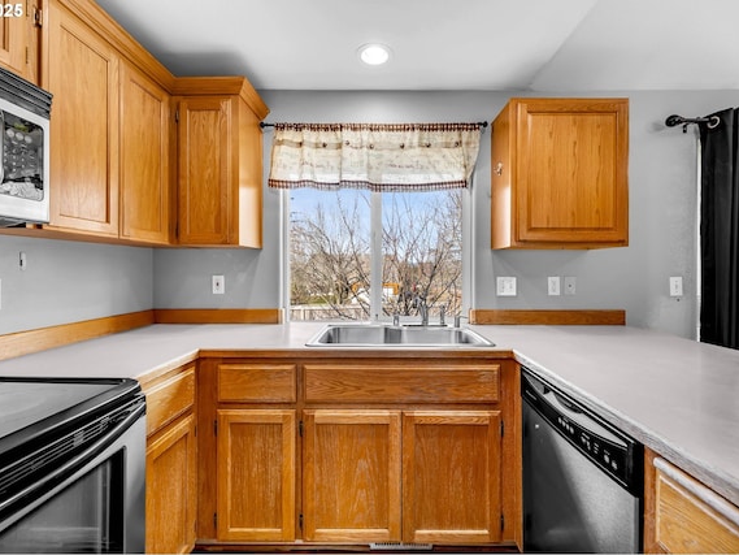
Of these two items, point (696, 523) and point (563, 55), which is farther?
point (563, 55)

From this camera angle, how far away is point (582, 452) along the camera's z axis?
1154mm

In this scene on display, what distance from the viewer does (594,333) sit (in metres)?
2.12

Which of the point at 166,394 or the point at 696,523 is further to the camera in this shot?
the point at 166,394

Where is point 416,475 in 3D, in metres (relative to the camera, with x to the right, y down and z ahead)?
(0.19, 0.80, 1.73)

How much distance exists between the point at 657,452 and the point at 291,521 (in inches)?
55.0

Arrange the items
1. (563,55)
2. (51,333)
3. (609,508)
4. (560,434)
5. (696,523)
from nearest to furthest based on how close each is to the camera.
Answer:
1. (696,523)
2. (609,508)
3. (560,434)
4. (51,333)
5. (563,55)

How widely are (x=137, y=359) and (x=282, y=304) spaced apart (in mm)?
1059

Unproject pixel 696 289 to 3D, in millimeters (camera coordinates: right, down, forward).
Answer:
(1875, 67, 2414)

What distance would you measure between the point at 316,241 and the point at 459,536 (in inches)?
65.8

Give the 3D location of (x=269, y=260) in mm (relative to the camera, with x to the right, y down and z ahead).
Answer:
(-583, -98, 2520)

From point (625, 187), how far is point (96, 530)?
237 centimetres

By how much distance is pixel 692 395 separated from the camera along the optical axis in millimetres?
1078

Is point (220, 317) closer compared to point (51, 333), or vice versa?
point (51, 333)

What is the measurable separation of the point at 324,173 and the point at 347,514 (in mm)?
1713

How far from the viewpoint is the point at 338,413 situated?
1.74m

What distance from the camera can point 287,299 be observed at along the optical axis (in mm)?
2576

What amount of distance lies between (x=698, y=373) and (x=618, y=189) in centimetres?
106

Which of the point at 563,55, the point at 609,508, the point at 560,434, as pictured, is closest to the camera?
the point at 609,508

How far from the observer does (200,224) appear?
2.15 m

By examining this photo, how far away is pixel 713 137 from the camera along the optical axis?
2.31 metres

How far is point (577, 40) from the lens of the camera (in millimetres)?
2086

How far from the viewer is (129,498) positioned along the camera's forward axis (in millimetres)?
1153
